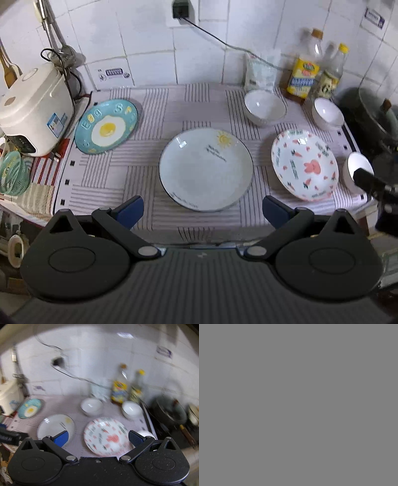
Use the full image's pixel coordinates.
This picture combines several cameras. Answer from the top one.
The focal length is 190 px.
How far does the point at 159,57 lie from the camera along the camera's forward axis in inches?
19.84

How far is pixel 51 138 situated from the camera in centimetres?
40.8

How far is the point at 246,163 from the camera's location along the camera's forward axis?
42.0 cm

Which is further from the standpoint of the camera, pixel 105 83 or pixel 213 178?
pixel 105 83

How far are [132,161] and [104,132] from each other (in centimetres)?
14.4

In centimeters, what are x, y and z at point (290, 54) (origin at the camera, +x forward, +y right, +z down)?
(48.1, 27.9, -32.6)

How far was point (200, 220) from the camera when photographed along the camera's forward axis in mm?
372

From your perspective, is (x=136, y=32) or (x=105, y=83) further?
(x=105, y=83)

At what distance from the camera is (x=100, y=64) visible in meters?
0.49

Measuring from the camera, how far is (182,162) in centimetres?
42.1

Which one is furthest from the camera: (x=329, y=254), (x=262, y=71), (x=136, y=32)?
(x=262, y=71)

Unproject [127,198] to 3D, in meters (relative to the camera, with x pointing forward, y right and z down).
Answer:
(0.393, -0.169, 0.093)

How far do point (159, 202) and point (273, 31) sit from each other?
550 millimetres

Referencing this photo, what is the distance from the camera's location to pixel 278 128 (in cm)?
50.0

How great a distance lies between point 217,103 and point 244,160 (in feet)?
0.69

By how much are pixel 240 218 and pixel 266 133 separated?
24.2cm

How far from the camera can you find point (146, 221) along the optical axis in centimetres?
36.8
